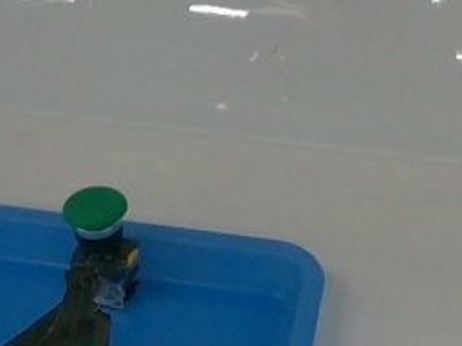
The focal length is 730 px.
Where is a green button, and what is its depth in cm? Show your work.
Pixel: (96, 208)
Edge pixels: (64, 209), (125, 209)
Size in the image = 125 − 64 = 61 px
Real size ≈ 3.7 cm
Distance from the camera = focal length × real size ÷ size in the image = 730 × 3.7 ÷ 61 = 44.3 cm
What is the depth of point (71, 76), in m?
0.658
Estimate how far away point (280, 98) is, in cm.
64.3
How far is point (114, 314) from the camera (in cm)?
46.1
